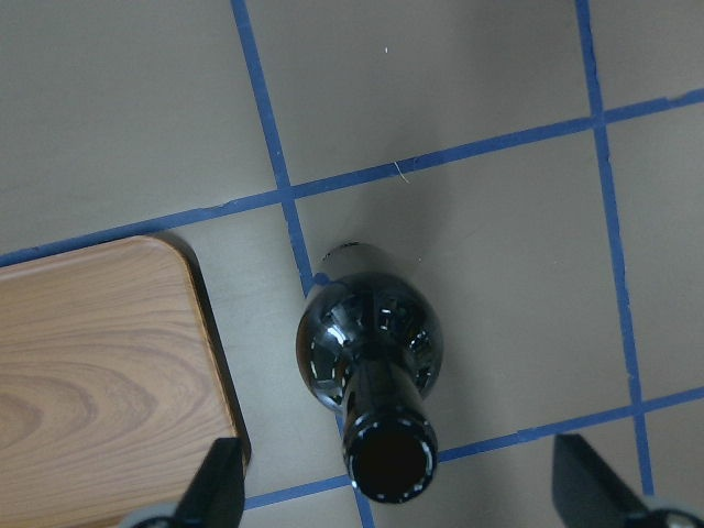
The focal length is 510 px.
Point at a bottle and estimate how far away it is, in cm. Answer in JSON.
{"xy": [367, 340], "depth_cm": 21.9}
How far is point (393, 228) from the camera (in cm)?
39.3
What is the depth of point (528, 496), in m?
0.437
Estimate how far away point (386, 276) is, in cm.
25.3
